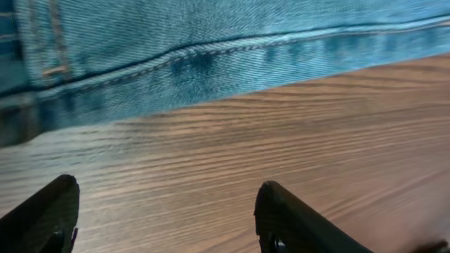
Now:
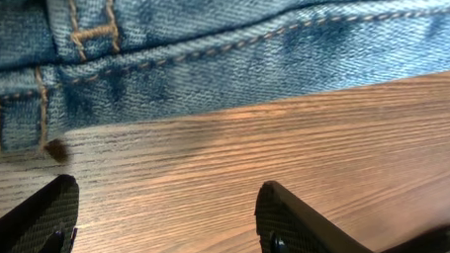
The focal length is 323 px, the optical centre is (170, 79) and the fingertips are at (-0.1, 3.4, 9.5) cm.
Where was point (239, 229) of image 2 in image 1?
[209, 242]
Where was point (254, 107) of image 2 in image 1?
[192, 123]
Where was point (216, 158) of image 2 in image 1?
[169, 169]
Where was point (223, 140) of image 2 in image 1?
[172, 153]
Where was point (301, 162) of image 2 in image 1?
[251, 173]
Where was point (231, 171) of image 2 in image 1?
[187, 181]
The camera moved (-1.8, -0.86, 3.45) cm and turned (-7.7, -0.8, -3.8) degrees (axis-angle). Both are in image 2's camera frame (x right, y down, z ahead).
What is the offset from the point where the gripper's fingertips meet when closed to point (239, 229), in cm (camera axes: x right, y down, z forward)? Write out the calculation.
In image 1: (209, 242)
Lens distortion: small
With the camera's turn undone = (209, 242) rotated by (7.7, 0.8, 3.8) degrees = (202, 193)
Parallax in x = 202 - 239 = -37 px
Pixels from centre = 202 - 170 = 32 px
Depth = (focal length * move right - pixels from centre * move ahead) / parallax = (323 * (-1.8) - 32 * 3.45) / (-37) = (-581.4 - 110.4) / (-37) = -691.8 / (-37) = 18.7 cm
Right of the camera ≈ 4.1 cm
Down from the camera ≈ 8.8 cm
Offset = (right, down, depth) - fingertips = (4.1, 8.8, 18.7) - (-0.1, 3.4, 9.5) = (4.2, 5.4, 9.2) cm
Between the fingers? no
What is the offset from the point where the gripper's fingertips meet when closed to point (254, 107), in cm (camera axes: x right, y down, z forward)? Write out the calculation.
In image 1: (192, 123)
Lens distortion: small
With the camera's turn undone = (192, 123) rotated by (7.7, 0.8, 3.8) degrees = (195, 81)
Parallax in x = 195 - 254 = -59 px
Pixels from centre = 195 - 170 = 25 px
Depth = (focal length * move right - pixels from centre * move ahead) / parallax = (323 * (-1.8) - 25 * 3.45) / (-59) = (-581.4 - 86.25) / (-59) = -667.65 / (-59) = 11.3 cm
Right of the camera = (x - centre x) * depth / focal length = (254 - 170) * 11.3 / 323 = 2.9 cm
Down from the camera = (y - centre y) * depth / focal length = (107 - 79) * 11.3 / 323 = 1.0 cm
Offset = (right, down, depth) - fingertips = (2.9, 1.0, 11.3) - (-0.1, 3.4, 9.5) = (3.0, -2.4, 1.8) cm
Between the fingers? no
